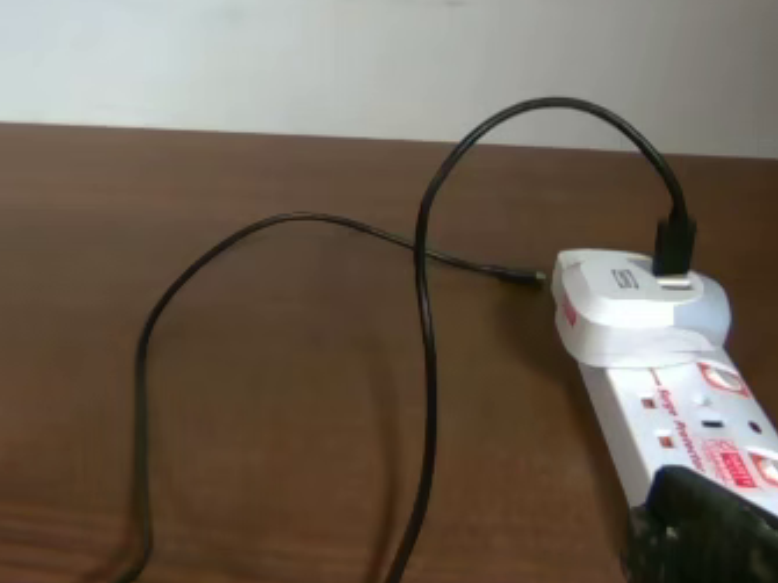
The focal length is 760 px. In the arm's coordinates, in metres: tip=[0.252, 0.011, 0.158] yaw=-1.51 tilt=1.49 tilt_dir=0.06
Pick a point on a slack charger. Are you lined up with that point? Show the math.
Slack charger: pixel (428, 363)
Spot straight below the gripper: below the picture
Offset right in the picture ≈ 0.071 m
Offset up in the picture ≈ 0.233 m
Picture right, in the arm's axes = (cos(yaw), sin(yaw)) = (cos(-1.51), sin(-1.51)) = (0.061, -0.998)
Picture up, in the arm's axes = (-sin(yaw), cos(yaw)) = (0.998, 0.061)
Move = offset right × picture right + offset up × picture up = 0.071 × (0.061, -0.998) + 0.233 × (0.998, 0.061) = (0.237, -0.057) m
New position = tip + move = (0.252, 0.011) + (0.237, -0.057) = (0.489, -0.046) m
Length of the move = √(0.237² + (-0.057)²) = 0.244 m
Lined up (within 0.02 m)? 0.244 ≥ 0.02, so no
